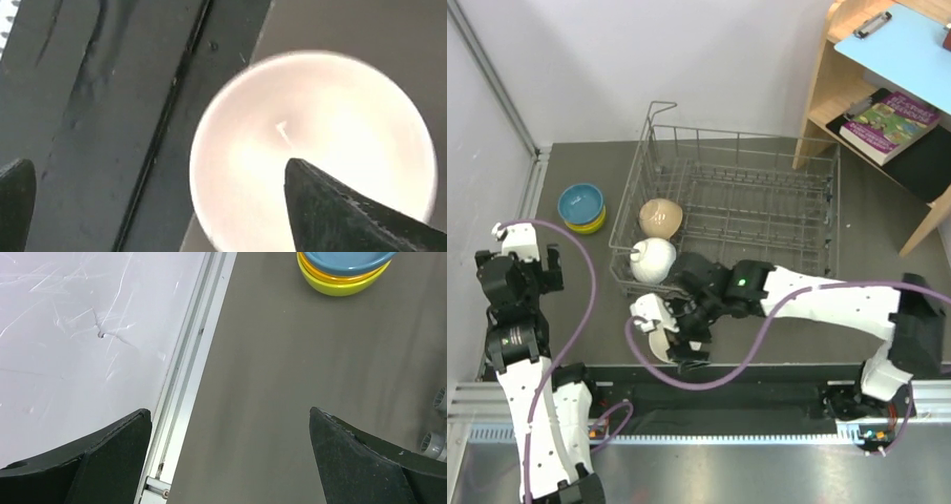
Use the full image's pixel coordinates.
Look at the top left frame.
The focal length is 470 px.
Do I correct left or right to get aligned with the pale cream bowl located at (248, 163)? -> right
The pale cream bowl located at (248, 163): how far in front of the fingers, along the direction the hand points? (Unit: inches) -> around 2.4 in
